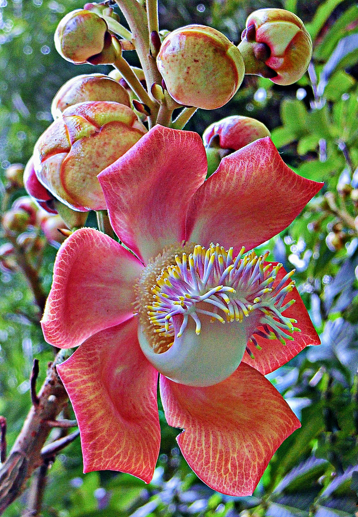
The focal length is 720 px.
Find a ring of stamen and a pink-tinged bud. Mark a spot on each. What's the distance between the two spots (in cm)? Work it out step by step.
Ring of stamen: at (221, 293), depth ≈ 22.7 cm
Pink-tinged bud: at (84, 150), depth ≈ 22.3 cm
Offset across the image ≈ 6.1 cm
Depth offset = 22.7 − 22.3 = 0.4 cm
Total distance = √(offset across the image² + depth offset²) = √(6.1² + 0.4²) = 6.1 cm
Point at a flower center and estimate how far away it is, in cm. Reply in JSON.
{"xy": [206, 307], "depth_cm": 22.9}
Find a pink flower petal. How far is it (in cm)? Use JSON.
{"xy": [115, 401], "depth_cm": 23.4}
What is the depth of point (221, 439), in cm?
23.6
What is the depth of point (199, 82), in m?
0.22
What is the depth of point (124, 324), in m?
0.25
